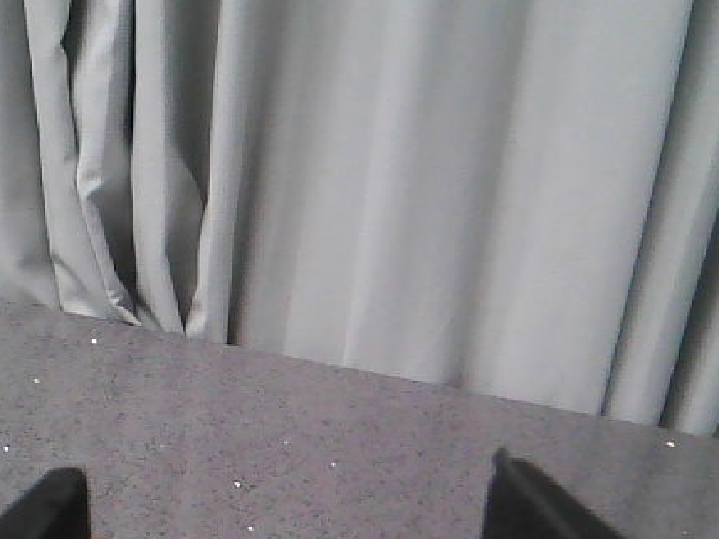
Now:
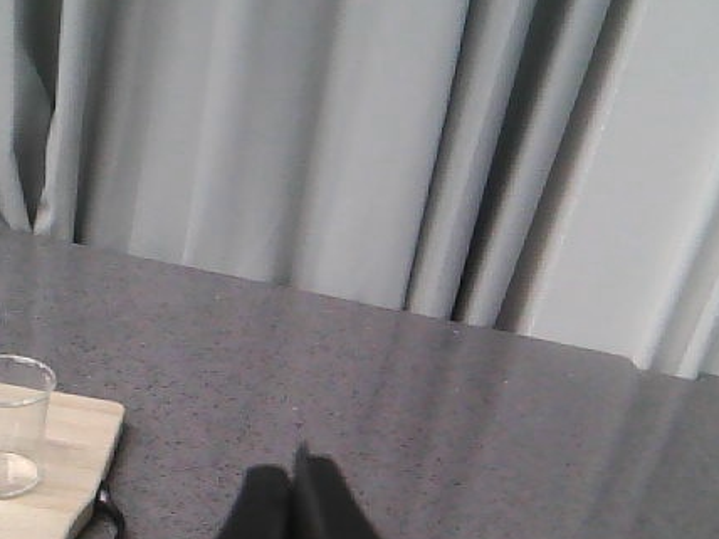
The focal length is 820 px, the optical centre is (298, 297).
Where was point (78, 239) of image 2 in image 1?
[231, 339]
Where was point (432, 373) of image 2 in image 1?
[651, 508]
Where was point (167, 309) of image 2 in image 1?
[330, 428]
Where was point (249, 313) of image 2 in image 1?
[422, 428]
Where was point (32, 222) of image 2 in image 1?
[185, 324]
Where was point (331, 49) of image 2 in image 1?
[509, 124]
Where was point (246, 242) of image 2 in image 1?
[413, 340]
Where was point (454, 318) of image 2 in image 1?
[664, 423]
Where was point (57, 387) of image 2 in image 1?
out of view
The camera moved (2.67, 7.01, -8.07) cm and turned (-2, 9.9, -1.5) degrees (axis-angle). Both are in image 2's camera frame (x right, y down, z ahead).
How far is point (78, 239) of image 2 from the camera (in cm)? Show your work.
Same point in image 1: (231, 339)
Lens distortion: small
Without the rotation = (231, 339) rotated by (2, -9.9, 1.5) degrees = (84, 307)
Shift in y = 307 − 239 = 68 px
Pixels from centre = 307 − 297 = 10 px
Depth = (focal length × move down − pixels from centre × move ahead) ÷ shift = (820 × 7.01 − 10 × (-8.07)) ÷ 68 = (5748.2 − (-80.7)) ÷ 68 = 5828.9 ÷ 68 = 85.7 cm
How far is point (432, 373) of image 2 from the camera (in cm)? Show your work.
Same point in image 1: (651, 508)
Lens distortion: small
Without the rotation = (651, 508) rotated by (2, -9.9, 1.5) degrees = (486, 474)
Shift in y = 474 − 373 = 101 px
Pixels from centre = 474 − 297 = 177 px
Depth = (focal length × move down − pixels from centre × move ahead) ÷ shift = (820 × 7.01 − 177 × (-8.07)) ÷ 101 = (5748.2 − (-1428.39)) ÷ 101 = 7176.59 ÷ 101 = 71.1 cm
